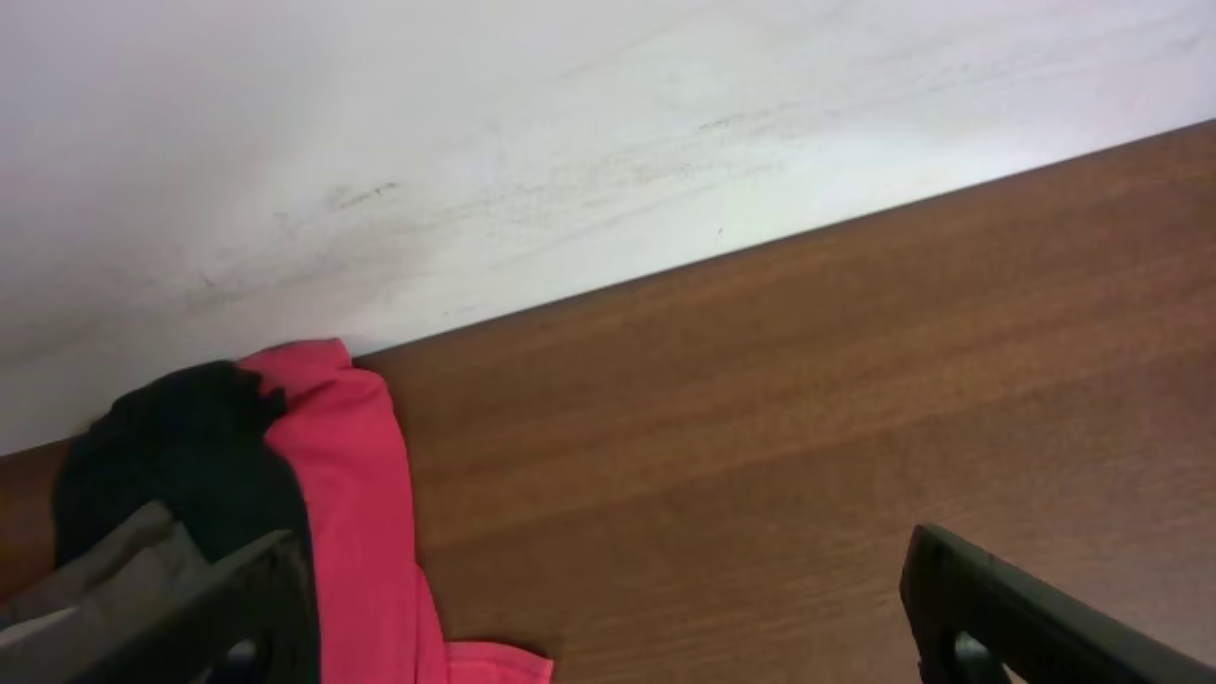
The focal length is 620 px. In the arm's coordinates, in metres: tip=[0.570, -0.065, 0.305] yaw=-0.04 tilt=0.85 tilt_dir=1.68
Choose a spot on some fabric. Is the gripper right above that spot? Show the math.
Fabric: pixel (335, 436)
Going straight down, the gripper lands at: (687, 584)
Offset right in the picture ≈ -0.237 m
Offset up in the picture ≈ 0.093 m
Picture right, in the arm's axes = (cos(yaw), sin(yaw)) = (cos(-0.04), sin(-0.04)) = (0.999, -0.040)
Picture up, in the arm's axes = (-sin(yaw), cos(yaw)) = (0.040, 0.999)
Move = offset right × picture right + offset up × picture up = -0.237 × (0.999, -0.040) + 0.093 × (0.040, 0.999) = (-0.233, 0.102) m
New position = tip + move = (0.570, -0.065) + (-0.233, 0.102) = (0.337, 0.037) m
Distance to move = √((-0.233)² + 0.102²) = 0.254 m
Lined up (within 0.02 m)? 0.254 ≥ 0.02, so no
